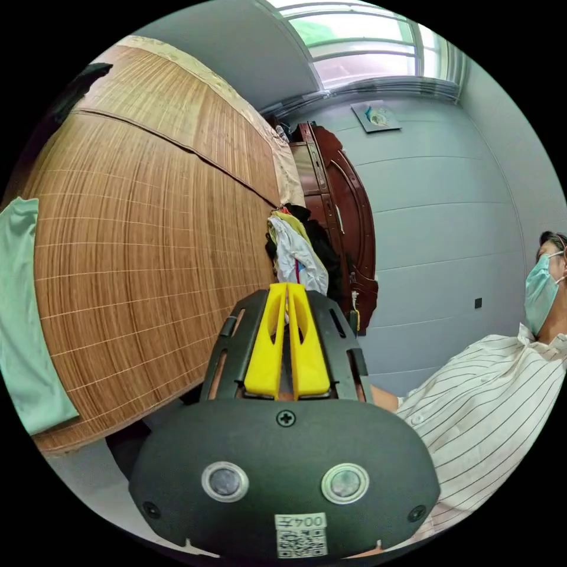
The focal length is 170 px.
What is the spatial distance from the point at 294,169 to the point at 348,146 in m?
0.873

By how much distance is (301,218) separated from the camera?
3.770ft

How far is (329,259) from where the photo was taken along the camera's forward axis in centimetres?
109.9

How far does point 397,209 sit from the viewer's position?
4.452 ft

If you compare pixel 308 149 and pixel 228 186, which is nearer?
pixel 228 186

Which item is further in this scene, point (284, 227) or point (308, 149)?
point (308, 149)

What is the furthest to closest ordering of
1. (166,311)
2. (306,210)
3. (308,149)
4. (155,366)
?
(308,149) → (306,210) → (166,311) → (155,366)

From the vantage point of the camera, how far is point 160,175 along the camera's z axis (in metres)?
0.333

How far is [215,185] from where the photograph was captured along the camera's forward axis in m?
0.547

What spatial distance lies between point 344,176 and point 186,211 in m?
1.781

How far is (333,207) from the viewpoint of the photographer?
148.9 centimetres

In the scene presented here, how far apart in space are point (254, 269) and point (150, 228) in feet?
1.534

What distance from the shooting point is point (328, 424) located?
0.148 ft

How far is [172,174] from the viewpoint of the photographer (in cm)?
37.1

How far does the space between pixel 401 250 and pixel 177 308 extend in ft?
5.829

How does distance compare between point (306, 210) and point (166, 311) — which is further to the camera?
point (306, 210)

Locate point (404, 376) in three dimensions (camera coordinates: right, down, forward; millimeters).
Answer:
(1227, 897, 1319)

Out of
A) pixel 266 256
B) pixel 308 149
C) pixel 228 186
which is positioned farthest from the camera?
pixel 308 149

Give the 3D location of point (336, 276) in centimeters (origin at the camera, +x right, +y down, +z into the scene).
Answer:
(35.7, -9.3, 112.2)

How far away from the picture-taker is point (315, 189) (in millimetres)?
1499

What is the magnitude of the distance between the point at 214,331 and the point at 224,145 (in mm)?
839

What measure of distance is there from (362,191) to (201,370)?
2.001 metres

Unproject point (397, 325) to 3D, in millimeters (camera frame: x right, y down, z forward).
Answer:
(1067, 339, 1361)
